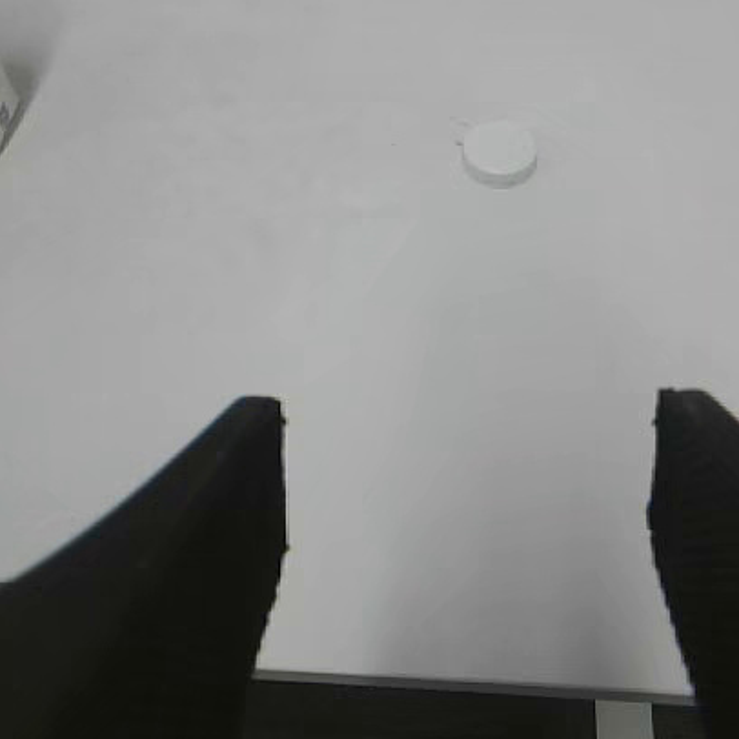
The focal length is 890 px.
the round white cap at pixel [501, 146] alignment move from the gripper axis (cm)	right by 2.1, down by 6.1
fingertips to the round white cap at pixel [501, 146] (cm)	36.2
